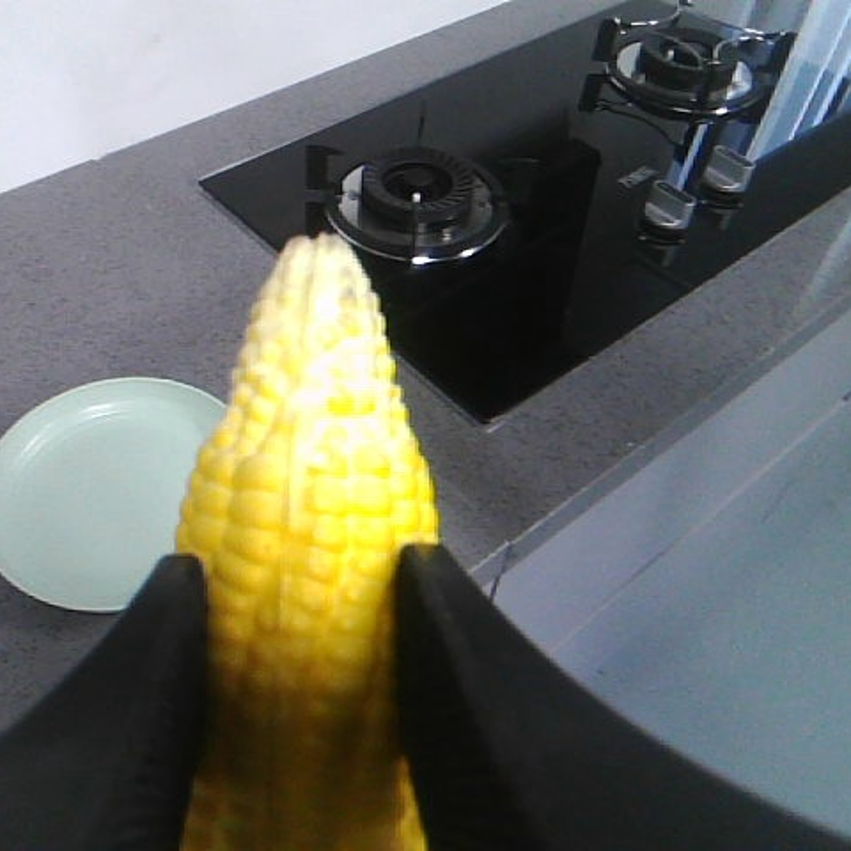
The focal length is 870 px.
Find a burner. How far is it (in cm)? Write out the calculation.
Location: (415, 204)
Edge pixels: (325, 205), (504, 205)
Size in the image = 504 - 325 = 179 px
True size ≈ 17.2 cm
Distance from the camera = focal length × true size / size in the image = 870 × 17.2 / 179 = 83.6 cm
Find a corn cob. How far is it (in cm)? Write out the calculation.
Location: (309, 495)
Edge pixels: (178, 543), (405, 543)
Size in the image = 405 - 178 = 227 px
True size ≈ 3.1 cm
Distance from the camera = focal length × true size / size in the image = 870 × 3.1 / 227 = 11.9 cm
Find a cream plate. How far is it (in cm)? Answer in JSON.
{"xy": [80, 486], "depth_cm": 62.7}
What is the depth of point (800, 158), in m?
0.920
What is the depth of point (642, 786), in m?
0.066
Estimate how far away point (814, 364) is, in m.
0.897
